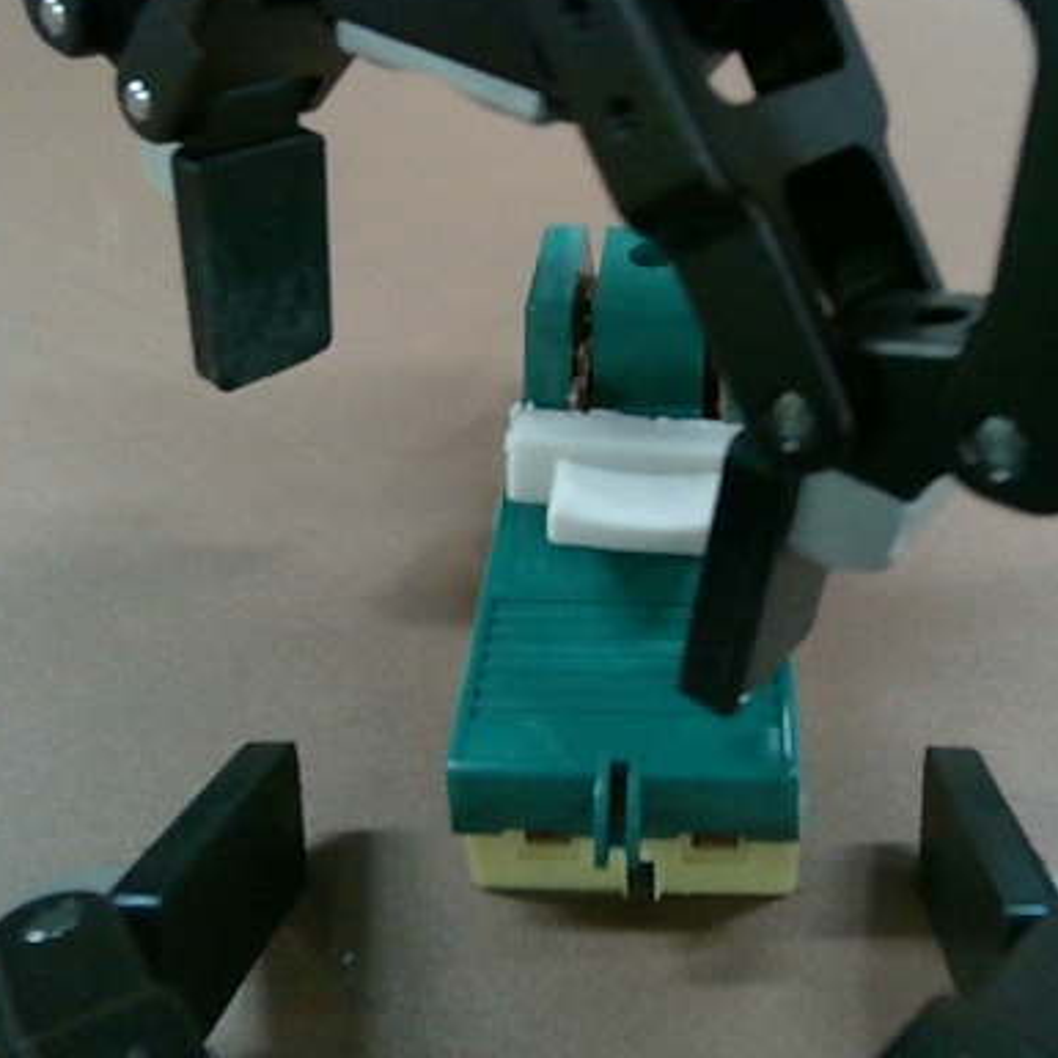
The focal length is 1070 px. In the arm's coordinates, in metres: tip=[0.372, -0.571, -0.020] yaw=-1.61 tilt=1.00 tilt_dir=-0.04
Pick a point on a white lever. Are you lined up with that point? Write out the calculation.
White lever: at (625, 485)
Going straight down, the gripper lands at: (609, 812)
Error right in the image ≈ 0.004 m
Error up in the image ≈ 0.016 m
Image right, in the arm's axes = (cos(yaw), sin(yaw)) = (cos(-1.61), sin(-1.61)) = (-0.039, -0.999)
Image up, in the arm's axes = (-sin(yaw), cos(yaw)) = (0.999, -0.039)
Move = error right · image right + error up · image up = 0.004 · (-0.039, -0.999) + 0.016 · (0.999, -0.039) = (0.016, -0.005) m
Goal = tip + move = (0.372, -0.571) + (0.016, -0.005) = (0.388, -0.576) m
Length of the move = √(0.016² + (-0.005)²) = 0.017 m
Lined up (within 0.02 m)? 0.017 < 0.02, so yes
